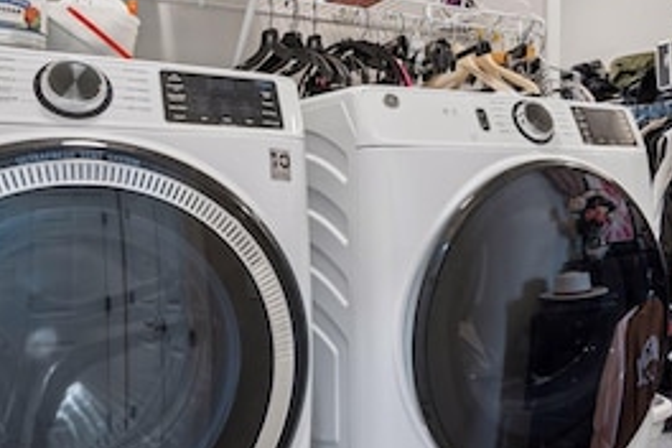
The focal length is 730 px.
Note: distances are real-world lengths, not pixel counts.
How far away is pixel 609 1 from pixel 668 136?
4.77ft

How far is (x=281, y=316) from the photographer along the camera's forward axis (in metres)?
1.06

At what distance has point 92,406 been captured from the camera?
99cm

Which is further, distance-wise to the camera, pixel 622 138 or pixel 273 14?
pixel 273 14

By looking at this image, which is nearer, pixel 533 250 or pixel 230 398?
pixel 230 398

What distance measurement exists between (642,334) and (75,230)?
1004 millimetres

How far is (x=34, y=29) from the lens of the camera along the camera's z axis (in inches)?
47.5

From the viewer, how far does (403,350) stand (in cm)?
113

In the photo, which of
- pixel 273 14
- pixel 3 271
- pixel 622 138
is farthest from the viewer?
pixel 273 14

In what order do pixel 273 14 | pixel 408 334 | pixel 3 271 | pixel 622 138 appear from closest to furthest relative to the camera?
1. pixel 3 271
2. pixel 408 334
3. pixel 622 138
4. pixel 273 14

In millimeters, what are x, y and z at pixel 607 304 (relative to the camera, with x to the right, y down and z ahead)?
(498, 146, 1284)

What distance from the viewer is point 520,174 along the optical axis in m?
1.22

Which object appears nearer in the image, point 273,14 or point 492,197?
point 492,197

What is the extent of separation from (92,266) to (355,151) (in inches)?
16.3

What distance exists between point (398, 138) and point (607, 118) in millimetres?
517

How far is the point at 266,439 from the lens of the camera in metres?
1.06

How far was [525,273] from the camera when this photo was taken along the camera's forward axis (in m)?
1.23

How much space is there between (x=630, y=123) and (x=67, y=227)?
107cm

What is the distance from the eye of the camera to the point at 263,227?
1055mm

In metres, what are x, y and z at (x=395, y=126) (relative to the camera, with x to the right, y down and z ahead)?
(0.10, -0.16, 1.15)

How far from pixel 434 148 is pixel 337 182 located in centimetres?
17

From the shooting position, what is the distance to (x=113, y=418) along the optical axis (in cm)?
100

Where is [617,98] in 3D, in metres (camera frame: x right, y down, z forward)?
(1.52, -0.68, 3.74)
